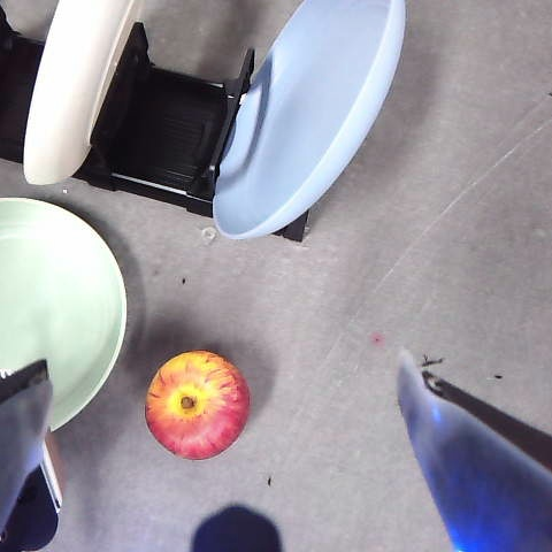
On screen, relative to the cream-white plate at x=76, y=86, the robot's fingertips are lower.
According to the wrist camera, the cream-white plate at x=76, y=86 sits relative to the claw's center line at 65 millimeters up.
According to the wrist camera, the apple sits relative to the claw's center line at 128 millimeters down.
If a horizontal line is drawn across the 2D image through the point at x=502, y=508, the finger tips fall above it.
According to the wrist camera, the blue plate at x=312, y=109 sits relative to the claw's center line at 48 millimeters up.
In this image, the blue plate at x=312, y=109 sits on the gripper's right.
